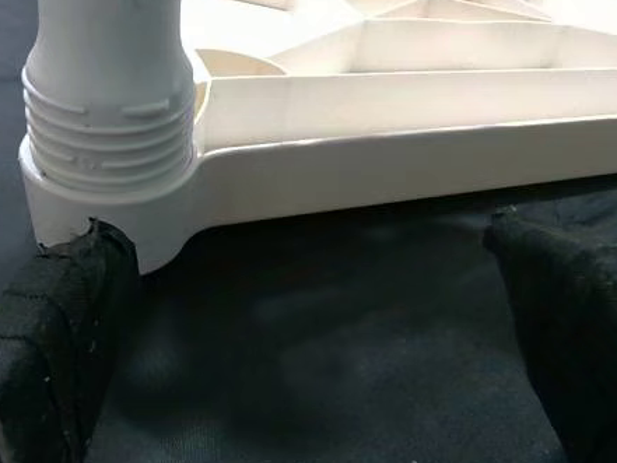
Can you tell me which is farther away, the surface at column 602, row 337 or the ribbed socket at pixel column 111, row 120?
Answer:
The ribbed socket at pixel column 111, row 120
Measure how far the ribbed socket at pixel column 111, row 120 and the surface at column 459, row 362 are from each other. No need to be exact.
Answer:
Around 13 centimetres
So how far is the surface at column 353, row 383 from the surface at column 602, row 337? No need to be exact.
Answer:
Around 11 centimetres
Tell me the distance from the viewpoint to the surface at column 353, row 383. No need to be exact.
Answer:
Around 18 centimetres
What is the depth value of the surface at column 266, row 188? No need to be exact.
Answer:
Around 19 centimetres
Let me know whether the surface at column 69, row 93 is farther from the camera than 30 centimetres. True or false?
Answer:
False
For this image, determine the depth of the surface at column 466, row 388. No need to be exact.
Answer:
Around 18 centimetres
